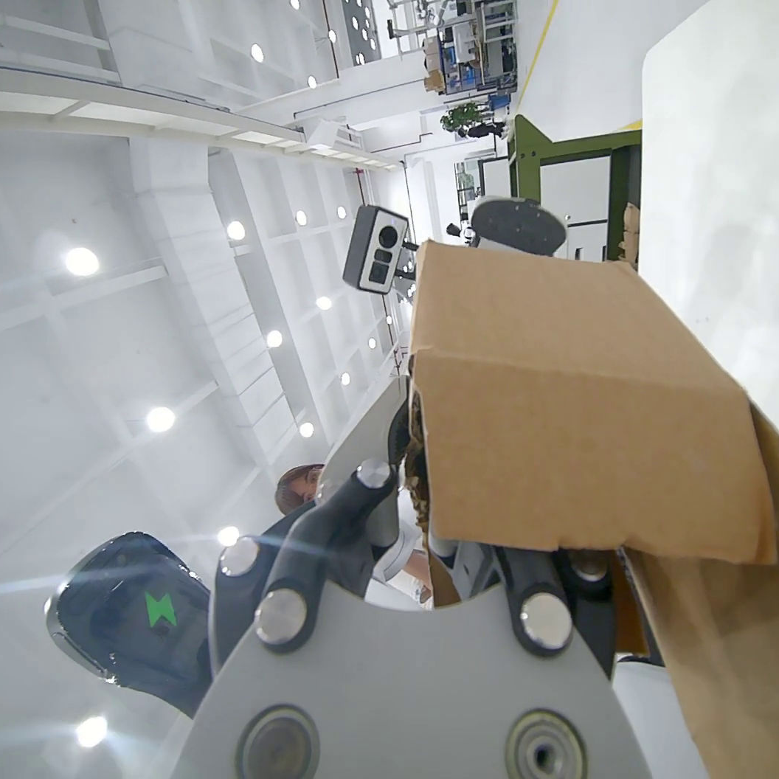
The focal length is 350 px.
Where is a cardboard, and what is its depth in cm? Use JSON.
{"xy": [578, 420], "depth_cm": 6.9}
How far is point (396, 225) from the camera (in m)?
0.276
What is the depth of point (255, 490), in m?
4.589
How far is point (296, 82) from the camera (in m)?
4.868
